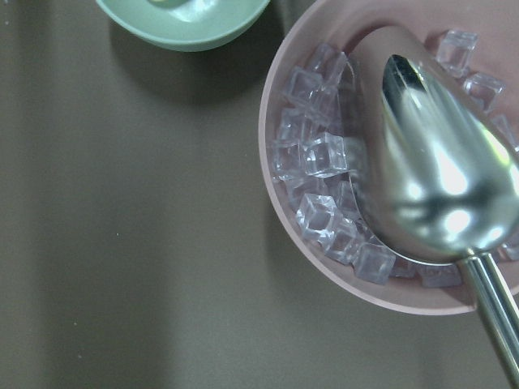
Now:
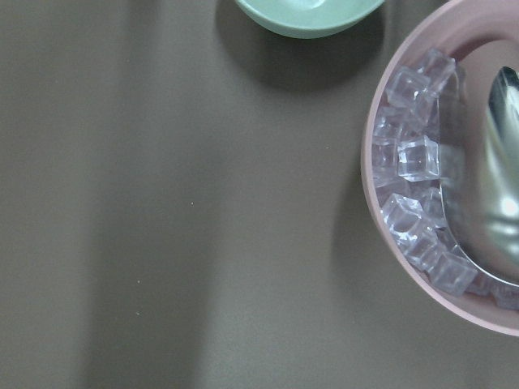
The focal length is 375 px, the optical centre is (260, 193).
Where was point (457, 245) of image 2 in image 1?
[373, 235]
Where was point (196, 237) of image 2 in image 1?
[129, 267]
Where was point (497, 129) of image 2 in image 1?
[395, 116]
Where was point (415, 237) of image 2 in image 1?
[332, 232]
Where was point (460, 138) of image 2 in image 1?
[360, 129]
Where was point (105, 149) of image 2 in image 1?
[17, 194]
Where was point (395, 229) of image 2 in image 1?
[311, 228]
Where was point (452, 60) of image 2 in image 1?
[342, 53]
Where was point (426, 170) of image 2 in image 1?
[331, 166]
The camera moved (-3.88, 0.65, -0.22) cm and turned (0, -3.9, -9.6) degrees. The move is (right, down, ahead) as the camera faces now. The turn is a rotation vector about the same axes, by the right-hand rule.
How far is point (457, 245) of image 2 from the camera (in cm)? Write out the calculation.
Match in image 1: (373, 235)
Lens distortion: small
With the camera's turn undone = (373, 235) rotated by (0, 3.9, 9.6) degrees = (392, 257)
Parallax in x = 392 - 457 = -65 px
Pixels from centre = 392 - 260 = 132 px
Depth = (focal length * move right - pixels from centre * move ahead) / parallax = (375 * (-3.88) - 132 * (-0.22)) / (-65) = (-1455 - (-29.04)) / (-65) = -1425.96 / (-65) = 21.9 cm
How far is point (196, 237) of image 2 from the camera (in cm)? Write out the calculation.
Match in image 1: (129, 267)
Lens distortion: small
With the camera's turn undone = (129, 267) rotated by (0, 3.9, 9.6) degrees = (147, 245)
Parallax in x = 147 - 196 = -49 px
Pixels from centre = 147 - 260 = -113 px
Depth = (focal length * move right - pixels from centre * move ahead) / parallax = (375 * (-3.88) - (-113) * (-0.22)) / (-49) = (-1455 - 24.86) / (-49) = -1479.86 / (-49) = 30.2 cm
